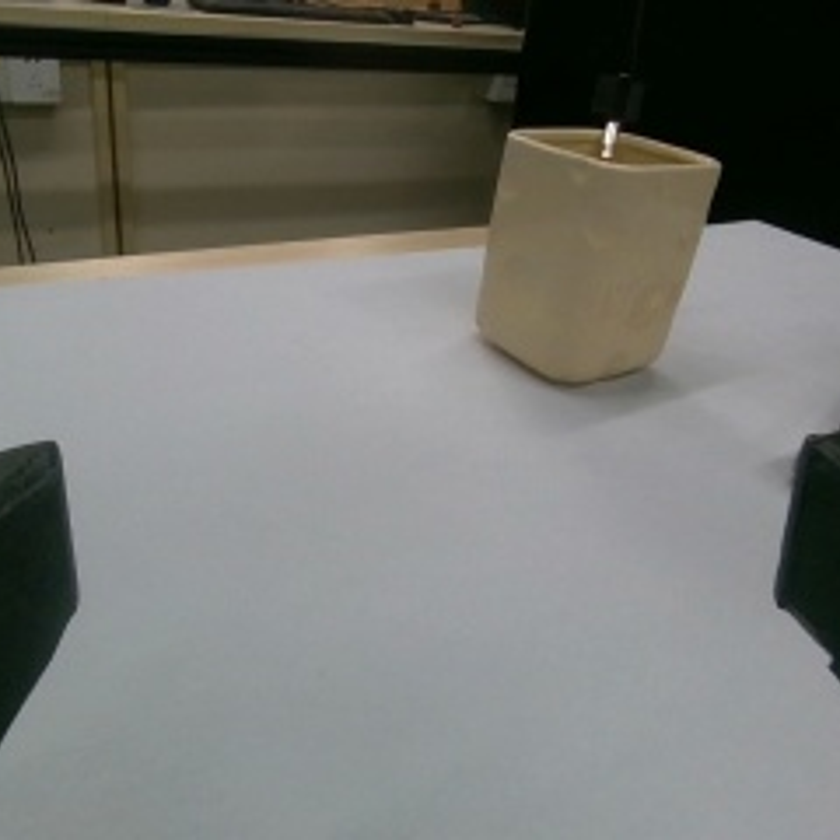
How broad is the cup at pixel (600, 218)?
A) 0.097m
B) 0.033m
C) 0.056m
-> A
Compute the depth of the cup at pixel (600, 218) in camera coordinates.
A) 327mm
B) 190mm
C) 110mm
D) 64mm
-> A
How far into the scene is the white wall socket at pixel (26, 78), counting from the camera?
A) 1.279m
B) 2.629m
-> A
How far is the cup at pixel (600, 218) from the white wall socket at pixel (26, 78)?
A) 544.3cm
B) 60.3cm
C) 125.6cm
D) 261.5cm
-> C
